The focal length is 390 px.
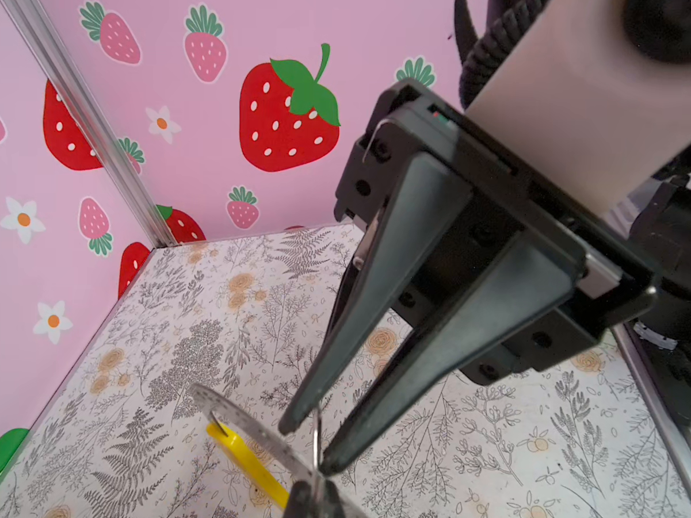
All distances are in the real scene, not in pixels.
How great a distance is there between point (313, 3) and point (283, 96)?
128 millimetres

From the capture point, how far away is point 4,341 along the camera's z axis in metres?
0.49

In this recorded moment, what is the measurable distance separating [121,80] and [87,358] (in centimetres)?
42.8

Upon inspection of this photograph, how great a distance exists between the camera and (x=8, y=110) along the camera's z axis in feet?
1.76

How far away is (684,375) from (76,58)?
0.88 metres

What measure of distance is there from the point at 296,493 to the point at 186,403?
44.8cm

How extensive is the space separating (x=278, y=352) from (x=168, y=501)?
0.637 ft

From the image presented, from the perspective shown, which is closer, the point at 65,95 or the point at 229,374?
the point at 229,374

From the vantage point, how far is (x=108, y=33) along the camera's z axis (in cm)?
58.5

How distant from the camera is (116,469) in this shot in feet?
1.36

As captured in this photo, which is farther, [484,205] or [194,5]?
[194,5]

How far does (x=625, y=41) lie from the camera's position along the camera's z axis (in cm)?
7.9

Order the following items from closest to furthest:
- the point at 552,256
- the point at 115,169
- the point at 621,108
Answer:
the point at 621,108 → the point at 552,256 → the point at 115,169

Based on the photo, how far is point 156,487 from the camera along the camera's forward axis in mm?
392

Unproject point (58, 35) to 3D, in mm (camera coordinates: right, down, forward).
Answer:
(-456, -330, 594)

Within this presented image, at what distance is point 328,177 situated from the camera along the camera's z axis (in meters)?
0.70

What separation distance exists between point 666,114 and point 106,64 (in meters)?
0.75

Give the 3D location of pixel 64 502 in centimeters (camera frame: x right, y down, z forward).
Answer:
(-31.7, 25.7, 39.7)

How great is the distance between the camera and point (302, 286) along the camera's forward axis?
1.910 feet

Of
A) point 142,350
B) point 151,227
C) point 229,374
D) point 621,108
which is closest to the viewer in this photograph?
point 621,108

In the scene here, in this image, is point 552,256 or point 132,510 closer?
point 552,256

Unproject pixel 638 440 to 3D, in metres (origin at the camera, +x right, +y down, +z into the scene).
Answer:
(0.252, 0.148, 0.348)

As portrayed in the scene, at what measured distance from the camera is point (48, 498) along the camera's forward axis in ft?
1.33
